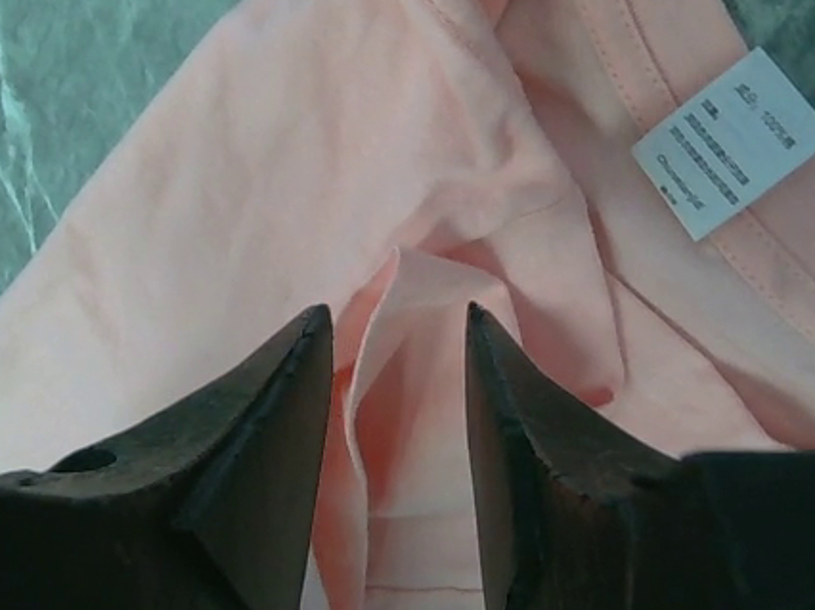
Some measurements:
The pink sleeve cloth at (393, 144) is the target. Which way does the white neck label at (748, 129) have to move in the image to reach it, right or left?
Left

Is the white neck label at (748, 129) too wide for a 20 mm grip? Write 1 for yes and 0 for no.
1

